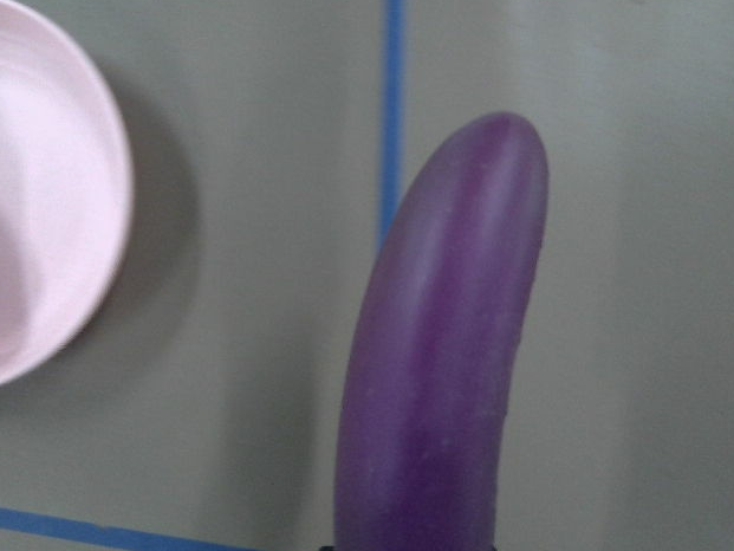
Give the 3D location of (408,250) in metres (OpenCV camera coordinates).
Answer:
(0.008, -0.005, 0.110)

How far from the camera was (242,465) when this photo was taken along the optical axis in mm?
267

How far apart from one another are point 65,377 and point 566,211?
0.262 meters

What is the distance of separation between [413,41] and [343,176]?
0.077 meters

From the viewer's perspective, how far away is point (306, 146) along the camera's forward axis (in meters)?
0.277

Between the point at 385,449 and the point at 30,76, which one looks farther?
the point at 30,76

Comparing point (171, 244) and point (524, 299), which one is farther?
point (171, 244)

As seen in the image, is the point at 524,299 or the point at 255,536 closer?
the point at 524,299

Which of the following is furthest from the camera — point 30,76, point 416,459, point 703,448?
point 30,76

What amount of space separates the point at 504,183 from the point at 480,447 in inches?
2.09

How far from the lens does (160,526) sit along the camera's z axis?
26.8cm

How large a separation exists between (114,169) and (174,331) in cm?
8.8

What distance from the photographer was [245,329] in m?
0.272

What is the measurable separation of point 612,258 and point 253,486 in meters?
0.205

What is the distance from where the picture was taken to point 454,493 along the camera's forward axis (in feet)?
0.350

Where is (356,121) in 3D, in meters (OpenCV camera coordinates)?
(-0.005, -0.078, 0.276)

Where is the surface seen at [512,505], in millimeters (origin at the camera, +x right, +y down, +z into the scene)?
(68, 108, 256)

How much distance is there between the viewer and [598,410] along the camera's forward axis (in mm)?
257

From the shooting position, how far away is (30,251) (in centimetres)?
27.5

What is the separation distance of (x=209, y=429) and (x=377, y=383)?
0.619 ft

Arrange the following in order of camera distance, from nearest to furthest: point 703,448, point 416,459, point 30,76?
point 416,459 < point 703,448 < point 30,76

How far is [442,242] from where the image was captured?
0.107 metres

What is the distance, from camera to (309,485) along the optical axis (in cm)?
26.4
